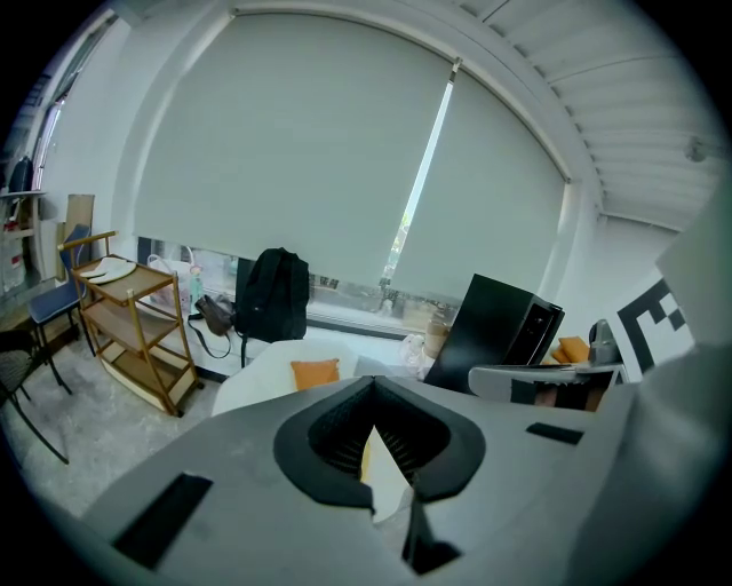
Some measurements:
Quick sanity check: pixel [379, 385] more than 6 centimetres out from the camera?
yes
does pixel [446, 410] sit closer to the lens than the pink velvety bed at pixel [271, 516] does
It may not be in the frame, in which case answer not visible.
not visible
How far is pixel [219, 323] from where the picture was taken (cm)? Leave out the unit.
67.1
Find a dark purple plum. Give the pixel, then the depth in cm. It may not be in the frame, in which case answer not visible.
not visible
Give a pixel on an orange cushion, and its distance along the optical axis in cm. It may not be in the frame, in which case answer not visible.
[315, 373], 62.6 centimetres
